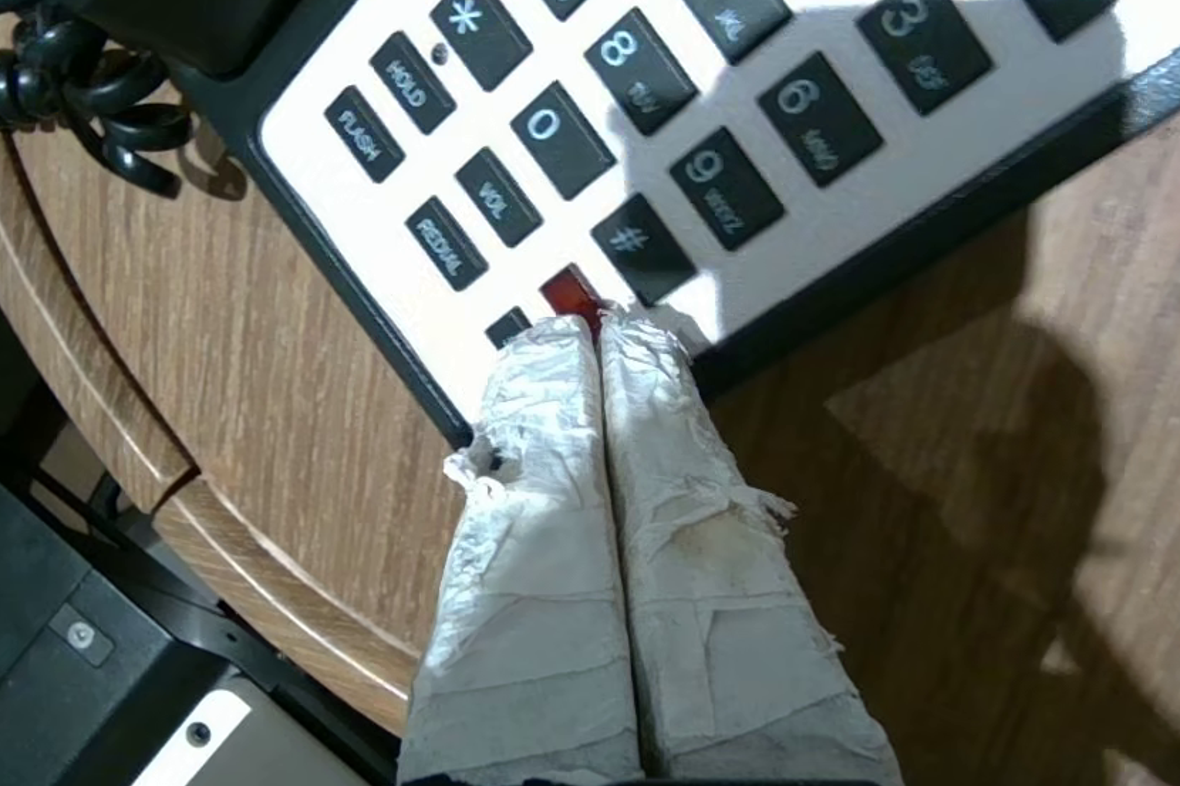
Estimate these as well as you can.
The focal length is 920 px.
- Please report the distance between the lens and the keypad at x=640, y=71. Report lengths in centimeters. Say it as you would aloud.
- Thirteen centimetres
- What's the z-distance of the small black key at x=917, y=31 from the camera (centimeters)? Say it as you would aloud.
- Eleven centimetres
